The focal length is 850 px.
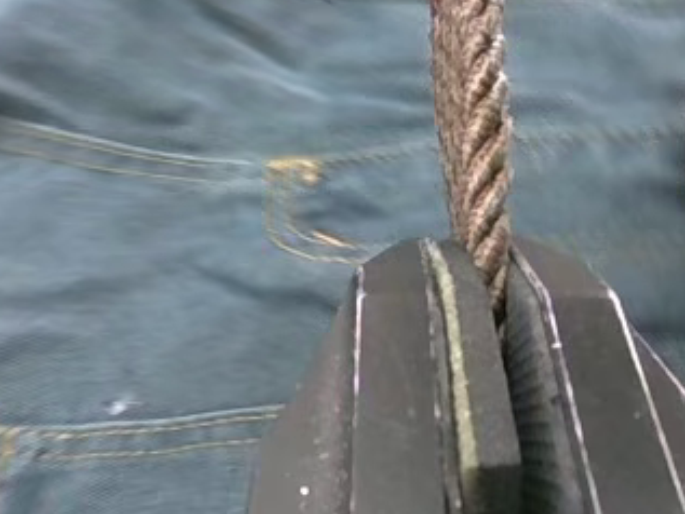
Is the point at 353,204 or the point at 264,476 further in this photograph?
the point at 353,204

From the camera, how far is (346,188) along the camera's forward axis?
27.6cm

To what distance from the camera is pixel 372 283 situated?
7.8 cm

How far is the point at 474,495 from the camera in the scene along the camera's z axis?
0.06 meters

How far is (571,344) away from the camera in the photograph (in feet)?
0.23

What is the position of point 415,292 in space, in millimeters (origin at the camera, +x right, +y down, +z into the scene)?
(7, 3, 77)

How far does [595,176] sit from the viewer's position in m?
0.25

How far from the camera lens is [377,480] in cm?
6.1

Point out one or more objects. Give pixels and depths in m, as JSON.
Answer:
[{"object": "braided belt", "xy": [472, 100], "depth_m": 0.095}]

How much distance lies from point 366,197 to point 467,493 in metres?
0.21

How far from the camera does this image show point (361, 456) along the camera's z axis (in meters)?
0.06

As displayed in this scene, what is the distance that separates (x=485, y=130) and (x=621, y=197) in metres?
0.16

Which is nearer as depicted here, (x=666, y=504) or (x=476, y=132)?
(x=666, y=504)

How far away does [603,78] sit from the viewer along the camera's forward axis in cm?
27.2

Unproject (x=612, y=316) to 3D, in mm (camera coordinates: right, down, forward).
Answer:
(24, 5, 73)

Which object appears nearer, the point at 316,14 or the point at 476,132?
the point at 476,132

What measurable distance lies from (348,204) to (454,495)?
0.706 feet
